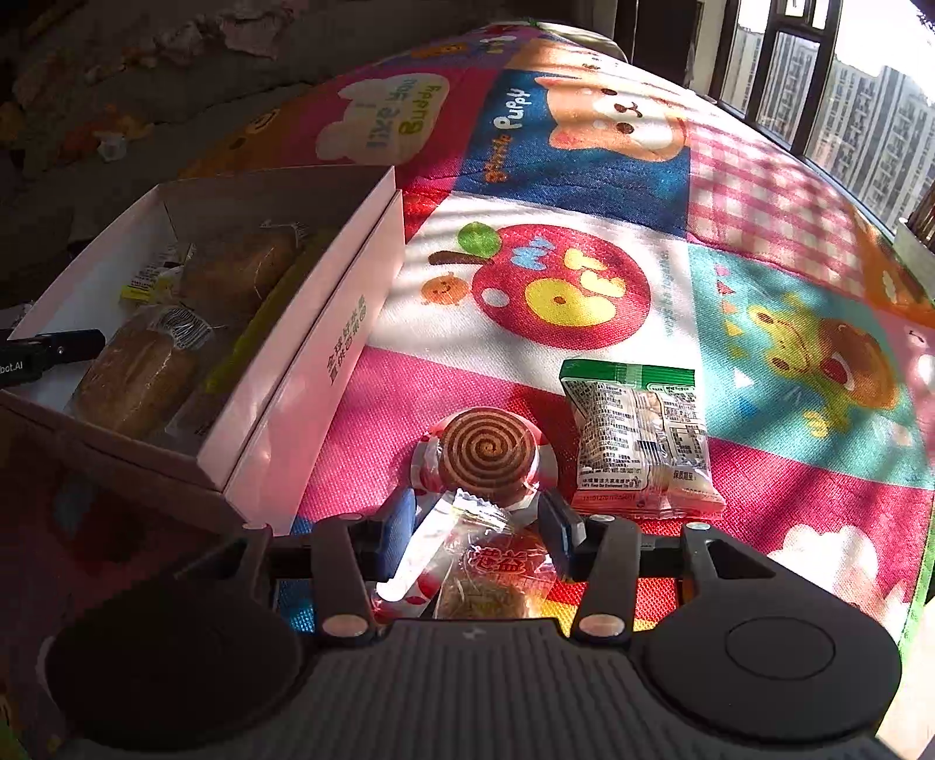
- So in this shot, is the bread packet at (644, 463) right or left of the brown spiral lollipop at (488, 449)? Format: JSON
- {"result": "right"}
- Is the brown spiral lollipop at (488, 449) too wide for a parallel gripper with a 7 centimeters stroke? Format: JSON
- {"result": false}
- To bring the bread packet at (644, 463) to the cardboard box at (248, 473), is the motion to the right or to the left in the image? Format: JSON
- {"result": "left"}
